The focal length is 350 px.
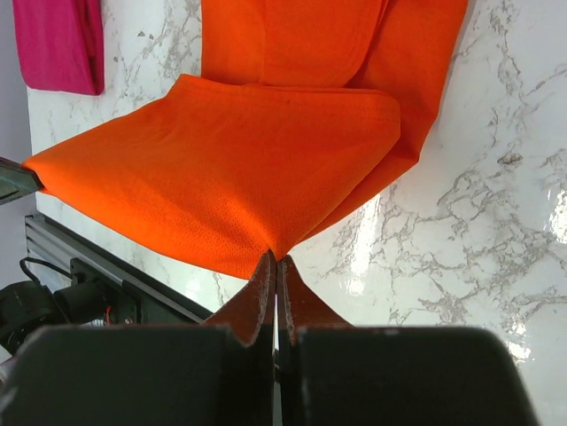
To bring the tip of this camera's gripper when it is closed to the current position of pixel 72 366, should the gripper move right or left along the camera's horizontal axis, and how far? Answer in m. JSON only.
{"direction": "left", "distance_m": 0.018}

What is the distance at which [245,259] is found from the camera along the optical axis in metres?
0.16

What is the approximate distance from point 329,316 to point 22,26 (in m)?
0.69

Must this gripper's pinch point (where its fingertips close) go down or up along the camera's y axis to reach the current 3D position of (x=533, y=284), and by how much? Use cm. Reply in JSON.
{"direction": "down", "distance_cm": 2.5}

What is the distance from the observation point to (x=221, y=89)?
0.935ft

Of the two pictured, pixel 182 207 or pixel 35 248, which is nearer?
pixel 182 207

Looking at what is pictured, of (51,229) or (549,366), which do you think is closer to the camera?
(549,366)

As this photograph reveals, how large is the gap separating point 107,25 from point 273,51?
29.4cm

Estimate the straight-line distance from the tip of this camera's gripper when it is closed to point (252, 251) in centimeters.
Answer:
1.3

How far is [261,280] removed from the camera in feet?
0.36

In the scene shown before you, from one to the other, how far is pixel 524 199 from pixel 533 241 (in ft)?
0.09

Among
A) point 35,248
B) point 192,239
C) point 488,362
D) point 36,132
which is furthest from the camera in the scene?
point 35,248

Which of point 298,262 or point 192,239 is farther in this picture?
point 298,262

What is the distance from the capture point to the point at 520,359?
0.23 meters

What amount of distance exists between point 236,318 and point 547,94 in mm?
229

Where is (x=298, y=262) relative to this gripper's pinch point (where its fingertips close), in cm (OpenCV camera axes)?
(1.7, 2.5, 18.1)

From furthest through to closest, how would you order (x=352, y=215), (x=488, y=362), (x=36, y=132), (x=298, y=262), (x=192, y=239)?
(x=36, y=132) → (x=298, y=262) → (x=352, y=215) → (x=192, y=239) → (x=488, y=362)

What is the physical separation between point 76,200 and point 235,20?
0.677 feet

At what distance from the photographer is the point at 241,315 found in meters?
0.08

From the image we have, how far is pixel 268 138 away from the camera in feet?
0.81

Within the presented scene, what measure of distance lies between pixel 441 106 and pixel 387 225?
0.10 meters

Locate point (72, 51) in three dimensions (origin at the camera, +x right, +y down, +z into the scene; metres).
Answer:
(-0.279, -0.216, 0.456)

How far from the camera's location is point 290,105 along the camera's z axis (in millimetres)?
251

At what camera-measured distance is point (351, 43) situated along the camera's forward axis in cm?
24.9

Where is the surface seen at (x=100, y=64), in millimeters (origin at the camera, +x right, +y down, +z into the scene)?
(-244, -201, 462)

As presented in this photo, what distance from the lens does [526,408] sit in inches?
1.16

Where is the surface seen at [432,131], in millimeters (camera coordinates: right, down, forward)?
(107, -58, 243)
